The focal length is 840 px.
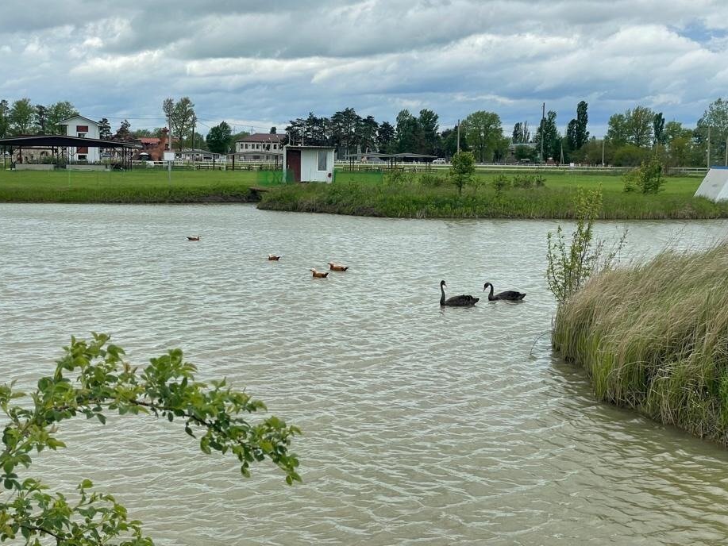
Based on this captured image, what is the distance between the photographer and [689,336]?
10.00 metres

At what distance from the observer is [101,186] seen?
177 feet

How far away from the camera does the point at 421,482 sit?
8.25m

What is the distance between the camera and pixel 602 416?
10440 mm

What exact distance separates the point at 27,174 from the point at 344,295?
5706 cm

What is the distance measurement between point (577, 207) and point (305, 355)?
6.34 metres

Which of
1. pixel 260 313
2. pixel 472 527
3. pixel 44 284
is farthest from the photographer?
pixel 44 284

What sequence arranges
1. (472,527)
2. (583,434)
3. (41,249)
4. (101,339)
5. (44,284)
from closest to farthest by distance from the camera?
(101,339), (472,527), (583,434), (44,284), (41,249)

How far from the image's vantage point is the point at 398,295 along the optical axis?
744 inches

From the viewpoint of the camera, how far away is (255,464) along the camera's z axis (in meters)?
8.49

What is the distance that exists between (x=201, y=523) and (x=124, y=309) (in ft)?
31.8

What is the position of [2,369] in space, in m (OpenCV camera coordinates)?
(-5.01, 1.34, 11.62)

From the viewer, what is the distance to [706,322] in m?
9.90

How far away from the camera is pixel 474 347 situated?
13.9m

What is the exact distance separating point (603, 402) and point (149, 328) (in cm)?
783

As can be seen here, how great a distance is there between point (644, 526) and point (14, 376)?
817 cm

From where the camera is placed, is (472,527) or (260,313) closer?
(472,527)

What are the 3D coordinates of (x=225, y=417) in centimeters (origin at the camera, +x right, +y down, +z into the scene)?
(-61, 63, 369)

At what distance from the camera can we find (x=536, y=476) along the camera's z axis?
849cm

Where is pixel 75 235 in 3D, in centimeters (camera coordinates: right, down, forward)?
(-1072, -140, 3117)

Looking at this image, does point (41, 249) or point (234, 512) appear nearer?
point (234, 512)

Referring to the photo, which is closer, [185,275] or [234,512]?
[234,512]

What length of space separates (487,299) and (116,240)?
1606cm
